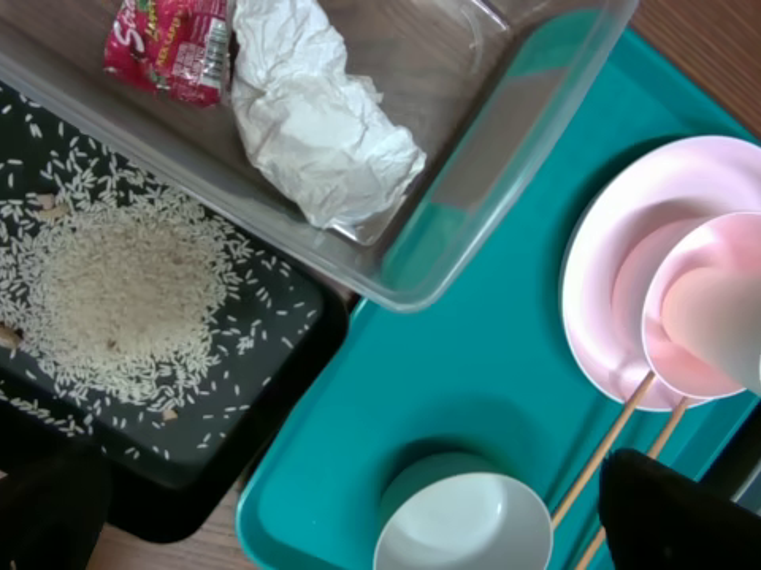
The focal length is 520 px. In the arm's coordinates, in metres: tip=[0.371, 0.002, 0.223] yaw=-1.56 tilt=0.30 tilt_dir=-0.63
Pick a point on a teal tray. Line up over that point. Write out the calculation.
Teal tray: at (452, 377)
Spot straight below the gripper: (286, 263)
Gap right in the picture ≈ 0.109 m
Gap up in the picture ≈ -0.081 m
Picture right, in the arm's axes = (cos(yaw), sin(yaw)) = (cos(-1.56), sin(-1.56)) = (0.011, -1.000)
Picture up, in the arm's axes = (-sin(yaw), cos(yaw)) = (1.000, 0.011)
Move = gap right × picture right + gap up × picture up = 0.109 × (0.011, -1.000) + (-0.081) × (1.000, 0.011) = (-0.080, -0.110) m
Goal = tip + move = (0.371, 0.002) + (-0.080, -0.110) = (0.291, -0.108) m
Length of the move = √((-0.080)² + (-0.110)²) = 0.136 m
Already lined up (within 0.02 m)? 0.136 ≥ 0.02, so no
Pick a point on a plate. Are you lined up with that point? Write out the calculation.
Plate: at (706, 176)
Spot straight below the gripper: (286, 263)
Gap right in the picture ≈ 0.276 m
Gap up in the picture ≈ 0.054 m
Picture right, in the arm's axes = (cos(yaw), sin(yaw)) = (cos(-1.56), sin(-1.56)) = (0.011, -1.000)
Picture up, in the arm's axes = (-sin(yaw), cos(yaw)) = (1.000, 0.011)
Move = gap right × picture right + gap up × picture up = 0.276 × (0.011, -1.000) + 0.054 × (1.000, 0.011) = (0.057, -0.275) m
Goal = tip + move = (0.371, 0.002) + (0.057, -0.275) = (0.428, -0.273) m
Length of the move = √(0.057² + (-0.275)²) = 0.281 m
Lined up (within 0.02 m)? 0.281 ≥ 0.02, so no
